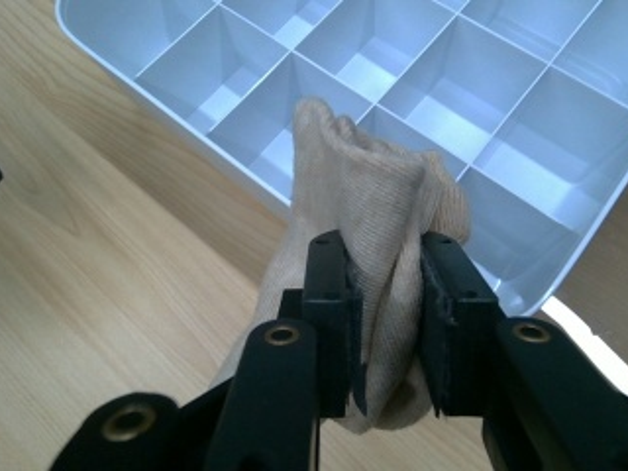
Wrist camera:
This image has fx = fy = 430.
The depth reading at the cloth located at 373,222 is 8.9 centimetres.
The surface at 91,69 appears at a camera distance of 33.7 centimetres.
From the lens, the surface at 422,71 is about 25.9 centimetres away.
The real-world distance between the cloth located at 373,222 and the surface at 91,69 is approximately 33.3 centimetres.
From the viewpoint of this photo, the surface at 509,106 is 27.3 centimetres away.
